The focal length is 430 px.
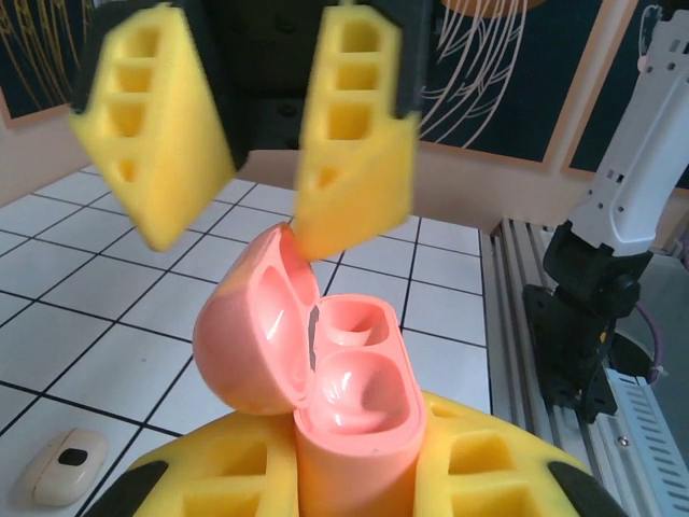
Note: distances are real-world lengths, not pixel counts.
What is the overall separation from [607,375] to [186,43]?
20.68 inches

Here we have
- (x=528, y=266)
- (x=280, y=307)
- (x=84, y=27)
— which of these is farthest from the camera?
(x=84, y=27)

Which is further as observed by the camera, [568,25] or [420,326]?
[568,25]

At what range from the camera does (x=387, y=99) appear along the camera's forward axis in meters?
0.098

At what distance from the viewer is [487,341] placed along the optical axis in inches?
19.49

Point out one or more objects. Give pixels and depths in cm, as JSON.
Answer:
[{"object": "charging case", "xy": [350, 400], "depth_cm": 7.5}]

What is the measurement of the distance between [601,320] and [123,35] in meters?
0.476

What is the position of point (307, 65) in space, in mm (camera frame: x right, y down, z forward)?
(-12, -67, 146)

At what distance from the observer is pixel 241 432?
0.072 m

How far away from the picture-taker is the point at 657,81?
1.094 ft

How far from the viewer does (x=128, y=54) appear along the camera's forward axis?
114 mm

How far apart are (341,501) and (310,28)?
132 millimetres

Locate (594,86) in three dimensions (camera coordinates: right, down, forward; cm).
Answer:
(37.8, -26.1, 63.1)

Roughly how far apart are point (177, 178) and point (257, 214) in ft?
1.896

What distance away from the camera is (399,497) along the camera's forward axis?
6.4 cm

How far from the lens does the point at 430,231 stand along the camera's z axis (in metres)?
0.698

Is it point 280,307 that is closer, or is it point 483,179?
point 280,307

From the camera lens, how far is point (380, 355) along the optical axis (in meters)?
0.082
